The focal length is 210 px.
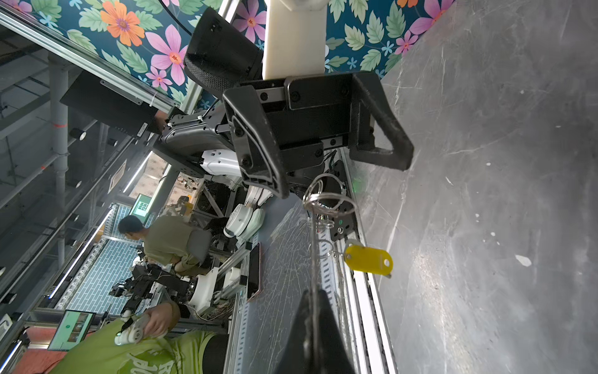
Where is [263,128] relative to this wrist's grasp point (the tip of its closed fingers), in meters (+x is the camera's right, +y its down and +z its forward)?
(-0.031, -0.082, 0.040)

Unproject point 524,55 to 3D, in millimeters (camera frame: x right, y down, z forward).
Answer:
(306, -171, 304)

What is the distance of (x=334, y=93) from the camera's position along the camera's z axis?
0.539 ft

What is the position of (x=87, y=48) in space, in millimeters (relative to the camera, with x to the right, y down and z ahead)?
(-585, -318, 543)

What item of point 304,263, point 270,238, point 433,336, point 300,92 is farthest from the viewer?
point 270,238

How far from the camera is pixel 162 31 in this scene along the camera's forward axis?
0.530 metres

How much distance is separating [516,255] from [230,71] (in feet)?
1.163

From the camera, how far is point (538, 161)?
0.247 metres

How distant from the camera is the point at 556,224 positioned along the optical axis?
0.710 ft

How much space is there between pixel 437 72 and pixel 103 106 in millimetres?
964

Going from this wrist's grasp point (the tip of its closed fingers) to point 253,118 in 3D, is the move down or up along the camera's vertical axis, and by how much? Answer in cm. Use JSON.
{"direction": "up", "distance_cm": 8.8}

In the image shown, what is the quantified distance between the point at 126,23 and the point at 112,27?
0.038 m

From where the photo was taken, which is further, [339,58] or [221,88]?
[339,58]

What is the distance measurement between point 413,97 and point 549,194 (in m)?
0.286

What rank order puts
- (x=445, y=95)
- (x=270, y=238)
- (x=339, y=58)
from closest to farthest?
(x=445, y=95) → (x=339, y=58) → (x=270, y=238)

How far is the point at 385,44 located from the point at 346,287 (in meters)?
0.588

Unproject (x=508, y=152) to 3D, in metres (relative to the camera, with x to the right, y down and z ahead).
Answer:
(0.254, -0.034, 0.275)

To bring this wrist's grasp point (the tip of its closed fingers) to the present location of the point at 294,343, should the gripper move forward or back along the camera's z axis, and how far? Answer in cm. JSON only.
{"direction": "back", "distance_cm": 3.0}

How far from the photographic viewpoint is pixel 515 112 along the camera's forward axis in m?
0.286

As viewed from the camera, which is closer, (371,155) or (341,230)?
(371,155)

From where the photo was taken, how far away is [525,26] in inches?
12.58

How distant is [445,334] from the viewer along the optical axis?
25.3 cm

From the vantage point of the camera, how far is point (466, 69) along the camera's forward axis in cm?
37.2

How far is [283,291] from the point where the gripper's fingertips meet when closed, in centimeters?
49.2

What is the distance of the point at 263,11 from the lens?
519mm

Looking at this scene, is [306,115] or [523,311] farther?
[523,311]

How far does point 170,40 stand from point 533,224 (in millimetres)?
787
